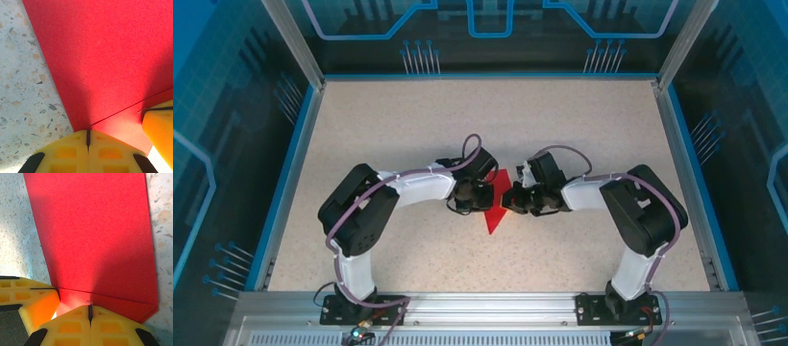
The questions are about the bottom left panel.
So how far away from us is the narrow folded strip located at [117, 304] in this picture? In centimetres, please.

7.7

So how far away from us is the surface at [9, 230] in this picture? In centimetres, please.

18.8

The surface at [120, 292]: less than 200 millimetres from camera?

yes

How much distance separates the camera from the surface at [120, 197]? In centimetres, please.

6.3

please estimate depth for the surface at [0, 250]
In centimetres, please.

24.7

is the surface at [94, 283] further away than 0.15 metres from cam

no

